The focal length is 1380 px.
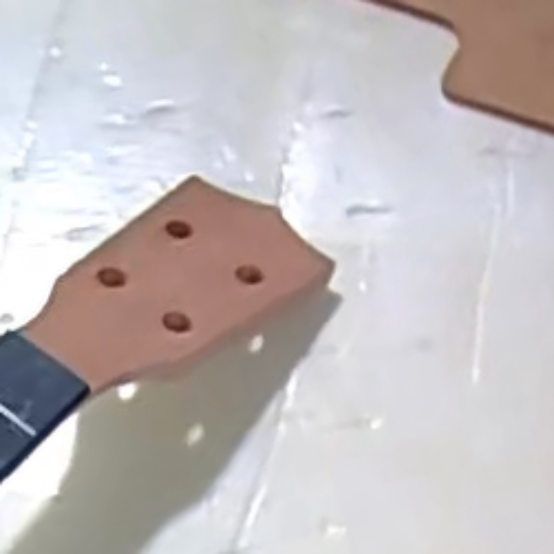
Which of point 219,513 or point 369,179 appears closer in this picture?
point 219,513

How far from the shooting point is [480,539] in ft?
1.523

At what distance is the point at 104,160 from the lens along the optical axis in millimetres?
557

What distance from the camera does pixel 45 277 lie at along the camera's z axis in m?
0.534

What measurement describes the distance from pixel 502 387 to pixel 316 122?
0.138 metres

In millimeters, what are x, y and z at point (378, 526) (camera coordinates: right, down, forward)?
(34, 83, 460)

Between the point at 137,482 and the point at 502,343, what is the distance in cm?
13.8

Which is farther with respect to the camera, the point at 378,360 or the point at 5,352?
the point at 378,360

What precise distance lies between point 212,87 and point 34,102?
0.243 ft

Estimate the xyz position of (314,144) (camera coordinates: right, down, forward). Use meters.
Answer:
(0.014, -0.052, 0.555)

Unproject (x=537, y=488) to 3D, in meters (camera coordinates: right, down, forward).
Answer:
(0.088, 0.072, 0.475)

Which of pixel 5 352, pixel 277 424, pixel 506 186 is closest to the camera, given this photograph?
pixel 5 352

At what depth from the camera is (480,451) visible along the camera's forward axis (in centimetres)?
48.1

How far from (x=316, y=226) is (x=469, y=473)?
114 mm

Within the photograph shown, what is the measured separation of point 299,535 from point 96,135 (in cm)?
19.6

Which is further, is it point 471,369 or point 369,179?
point 369,179

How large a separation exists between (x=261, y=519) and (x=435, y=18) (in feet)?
0.770

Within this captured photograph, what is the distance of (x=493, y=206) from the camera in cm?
53.1

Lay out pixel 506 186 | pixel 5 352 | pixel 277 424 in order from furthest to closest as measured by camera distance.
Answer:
pixel 506 186
pixel 277 424
pixel 5 352

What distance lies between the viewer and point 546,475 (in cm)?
47.7

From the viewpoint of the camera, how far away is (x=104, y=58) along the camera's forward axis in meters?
0.578

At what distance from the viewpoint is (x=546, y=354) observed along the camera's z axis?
49.8 centimetres

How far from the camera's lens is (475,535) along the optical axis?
18.31 inches
